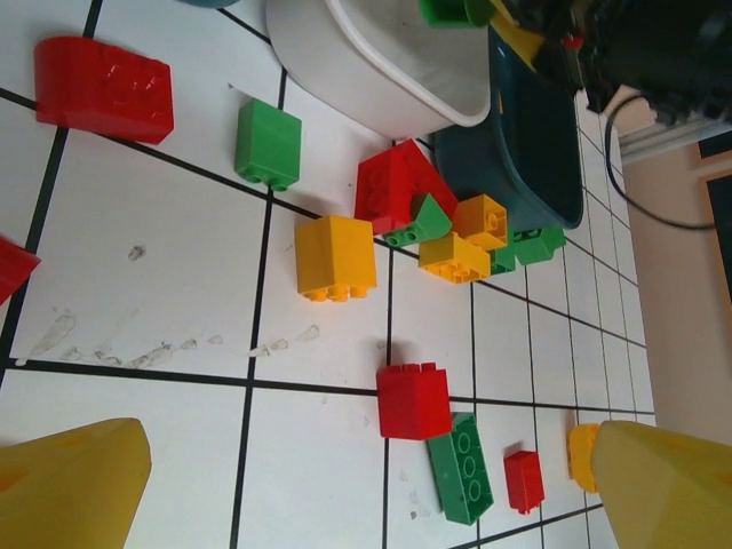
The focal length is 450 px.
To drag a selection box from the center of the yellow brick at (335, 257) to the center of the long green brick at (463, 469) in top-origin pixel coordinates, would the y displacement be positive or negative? positive
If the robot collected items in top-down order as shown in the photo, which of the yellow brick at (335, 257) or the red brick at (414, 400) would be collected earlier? the yellow brick
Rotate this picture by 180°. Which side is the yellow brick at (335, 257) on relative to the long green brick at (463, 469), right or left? right
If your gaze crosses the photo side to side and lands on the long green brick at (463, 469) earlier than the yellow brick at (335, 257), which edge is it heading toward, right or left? left
